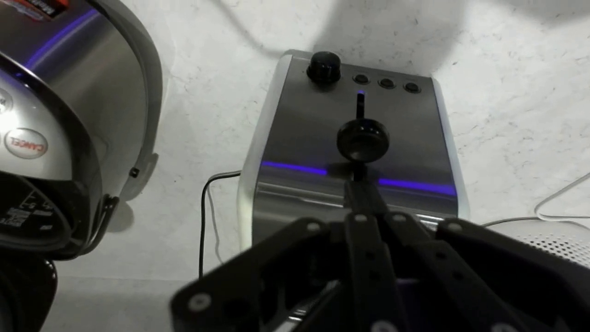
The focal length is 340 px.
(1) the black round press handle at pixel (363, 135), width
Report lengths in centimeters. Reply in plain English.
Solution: roughly 3.1 centimetres
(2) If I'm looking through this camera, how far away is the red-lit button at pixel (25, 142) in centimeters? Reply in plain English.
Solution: 22.9 centimetres.
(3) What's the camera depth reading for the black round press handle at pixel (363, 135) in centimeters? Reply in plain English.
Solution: The black round press handle at pixel (363, 135) sits about 20.2 centimetres away.
